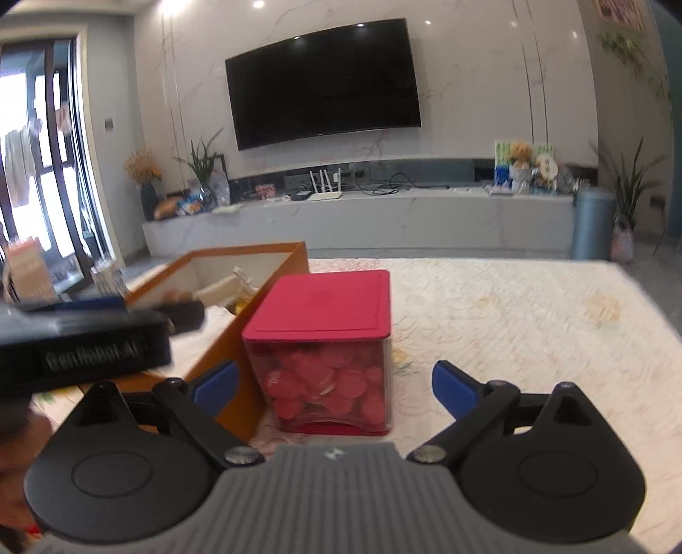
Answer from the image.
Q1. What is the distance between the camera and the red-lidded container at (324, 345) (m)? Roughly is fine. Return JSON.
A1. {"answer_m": 0.2}

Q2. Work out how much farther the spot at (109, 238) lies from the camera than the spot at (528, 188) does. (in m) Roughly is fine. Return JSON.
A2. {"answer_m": 0.7}

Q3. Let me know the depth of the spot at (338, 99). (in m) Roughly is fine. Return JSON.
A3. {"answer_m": 1.6}

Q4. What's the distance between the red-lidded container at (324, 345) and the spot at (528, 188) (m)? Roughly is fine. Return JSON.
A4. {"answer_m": 1.8}

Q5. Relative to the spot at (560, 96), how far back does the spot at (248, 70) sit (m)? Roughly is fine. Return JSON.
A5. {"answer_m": 0.4}

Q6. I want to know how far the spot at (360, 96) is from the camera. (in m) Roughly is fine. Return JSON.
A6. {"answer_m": 1.6}

